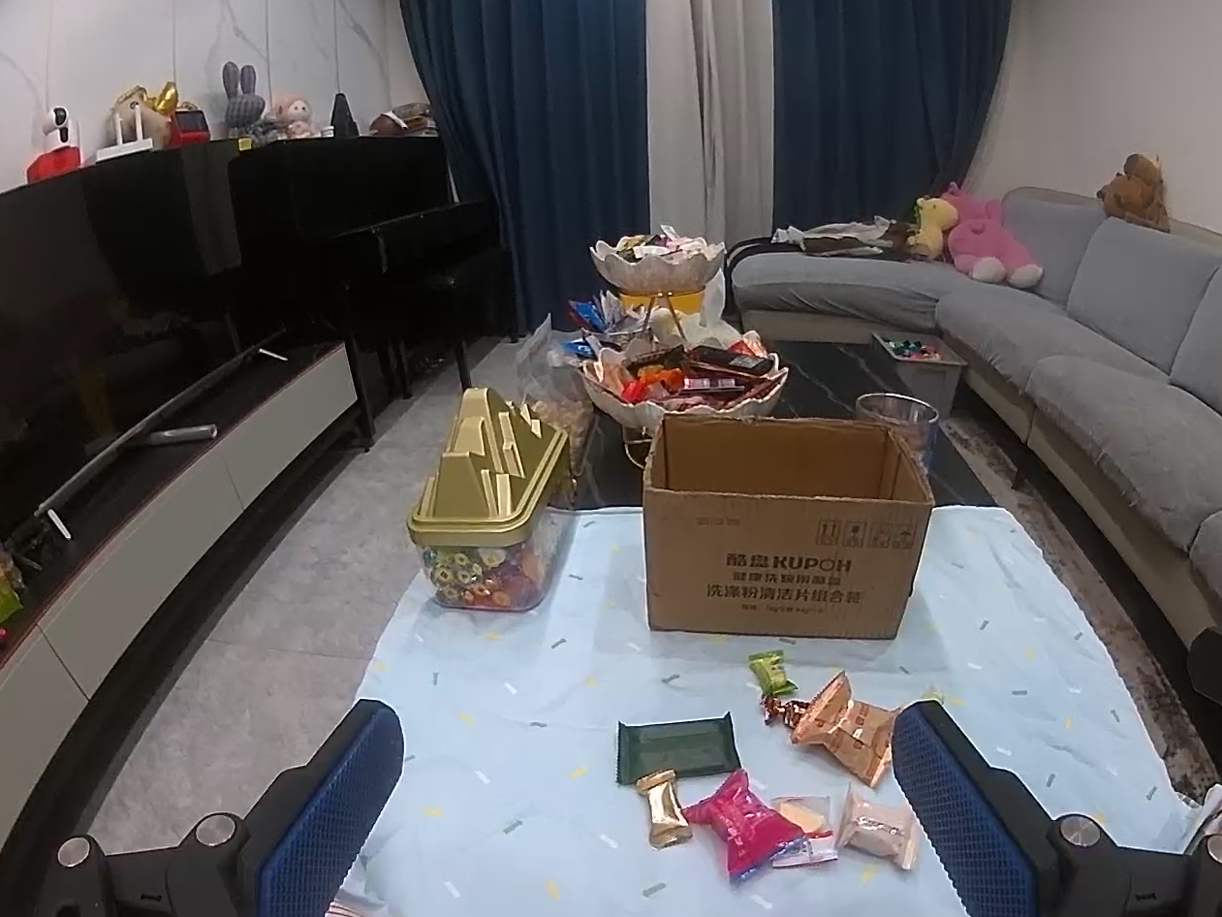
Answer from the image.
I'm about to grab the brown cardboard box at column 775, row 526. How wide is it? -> 22.6 centimetres
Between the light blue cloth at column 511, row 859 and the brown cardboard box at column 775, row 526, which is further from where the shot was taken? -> the brown cardboard box
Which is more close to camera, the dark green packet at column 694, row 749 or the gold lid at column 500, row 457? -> the dark green packet
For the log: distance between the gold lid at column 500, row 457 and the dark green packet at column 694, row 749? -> 31.5 centimetres
